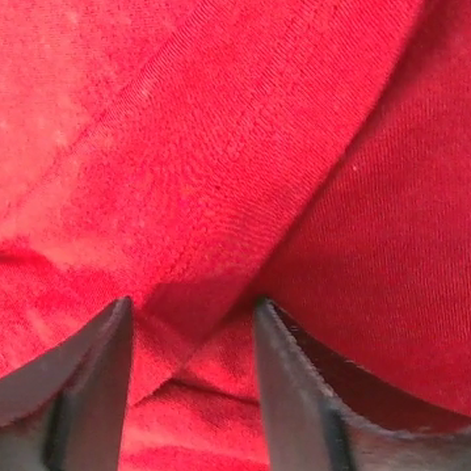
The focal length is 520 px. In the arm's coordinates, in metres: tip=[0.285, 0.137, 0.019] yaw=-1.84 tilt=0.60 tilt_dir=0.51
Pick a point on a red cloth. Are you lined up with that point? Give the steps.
Red cloth: at (33, 126)
Going straight down, the gripper lands at: (192, 311)
Error right in the image ≈ -0.057 m
Error up in the image ≈ 0.046 m
Image right, in the arm's axes = (cos(yaw), sin(yaw)) = (cos(-1.84), sin(-1.84)) = (-0.266, -0.964)
Image up, in the arm's axes = (-sin(yaw), cos(yaw)) = (0.964, -0.266)
Move = error right × image right + error up × image up = -0.057 × (-0.266, -0.964) + 0.046 × (0.964, -0.266) = (0.060, 0.043) m
New position = tip + move = (0.285, 0.137) + (0.060, 0.043) = (0.345, 0.180) m
Distance to move = √(0.060² + 0.043²) = 0.074 m
Lined up (within 0.02 m)? 0.074 ≥ 0.02, so no
